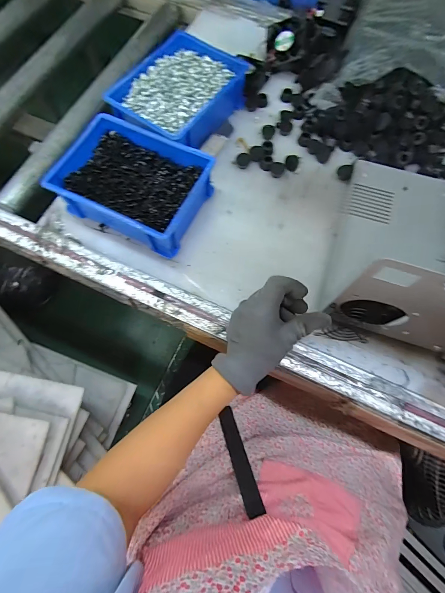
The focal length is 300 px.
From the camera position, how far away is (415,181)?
0.44m

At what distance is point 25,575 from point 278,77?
0.70 metres

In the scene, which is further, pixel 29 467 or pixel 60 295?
pixel 60 295

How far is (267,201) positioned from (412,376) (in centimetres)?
31.1

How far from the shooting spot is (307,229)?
1.447ft

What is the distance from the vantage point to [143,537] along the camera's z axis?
0.36 metres

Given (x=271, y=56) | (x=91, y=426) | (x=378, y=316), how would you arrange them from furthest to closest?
(x=91, y=426), (x=271, y=56), (x=378, y=316)

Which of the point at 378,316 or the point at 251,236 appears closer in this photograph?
the point at 378,316

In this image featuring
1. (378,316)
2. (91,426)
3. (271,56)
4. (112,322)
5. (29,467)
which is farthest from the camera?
(112,322)

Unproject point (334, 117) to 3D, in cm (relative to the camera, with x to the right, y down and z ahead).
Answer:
(17.9, -28.6, 47.3)

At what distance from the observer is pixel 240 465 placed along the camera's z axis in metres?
0.40

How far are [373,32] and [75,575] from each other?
0.74m

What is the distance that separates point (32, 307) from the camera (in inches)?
46.36

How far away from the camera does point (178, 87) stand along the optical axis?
1.536 ft

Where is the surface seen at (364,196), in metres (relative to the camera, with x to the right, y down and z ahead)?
(0.214, -0.151, 0.445)

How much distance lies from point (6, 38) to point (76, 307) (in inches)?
37.50

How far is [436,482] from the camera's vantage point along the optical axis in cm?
65.8

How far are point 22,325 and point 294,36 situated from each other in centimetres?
126.9

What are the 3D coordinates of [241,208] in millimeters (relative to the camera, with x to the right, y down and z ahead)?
(29, -134, 452)

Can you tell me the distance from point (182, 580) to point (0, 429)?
696 mm

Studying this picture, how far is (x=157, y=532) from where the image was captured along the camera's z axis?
14.50 inches

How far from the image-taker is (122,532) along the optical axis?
0.873 ft

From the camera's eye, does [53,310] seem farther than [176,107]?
Yes
